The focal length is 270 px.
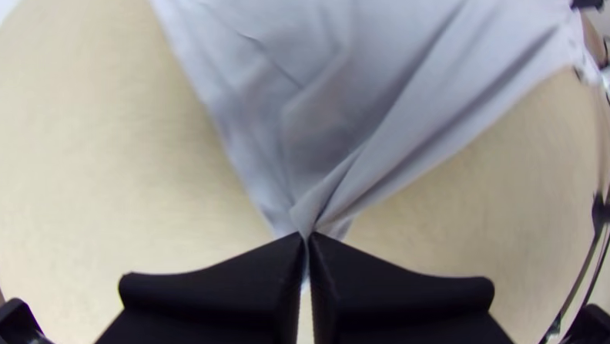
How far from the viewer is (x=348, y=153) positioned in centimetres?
15.5

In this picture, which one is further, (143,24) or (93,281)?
(143,24)

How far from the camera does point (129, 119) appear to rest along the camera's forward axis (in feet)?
0.484

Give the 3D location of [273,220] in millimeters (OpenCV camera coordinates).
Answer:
(-17, 27, 145)

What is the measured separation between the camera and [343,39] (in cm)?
16.3

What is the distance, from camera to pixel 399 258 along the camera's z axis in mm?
148

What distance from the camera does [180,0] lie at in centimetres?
16.6

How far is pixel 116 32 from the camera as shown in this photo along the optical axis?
0.157 m

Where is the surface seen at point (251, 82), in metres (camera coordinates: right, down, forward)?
(-0.033, -0.055, 0.155)

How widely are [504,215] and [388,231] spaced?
0.103m

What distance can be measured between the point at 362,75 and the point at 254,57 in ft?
0.231

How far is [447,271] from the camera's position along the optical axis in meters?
0.149

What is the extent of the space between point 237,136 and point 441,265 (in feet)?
0.498

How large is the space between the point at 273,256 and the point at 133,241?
0.117 m

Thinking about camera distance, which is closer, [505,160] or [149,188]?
[149,188]

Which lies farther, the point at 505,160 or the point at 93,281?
the point at 505,160

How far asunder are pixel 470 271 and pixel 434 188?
0.224 feet

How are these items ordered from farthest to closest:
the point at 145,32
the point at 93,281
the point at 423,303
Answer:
the point at 145,32 → the point at 93,281 → the point at 423,303

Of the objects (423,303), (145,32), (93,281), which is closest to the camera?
(423,303)

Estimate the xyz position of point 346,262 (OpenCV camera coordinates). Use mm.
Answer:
(11, 23, 65)

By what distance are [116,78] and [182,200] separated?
10.9cm

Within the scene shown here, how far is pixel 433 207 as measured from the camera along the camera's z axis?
0.509 ft

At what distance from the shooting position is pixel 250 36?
160 mm
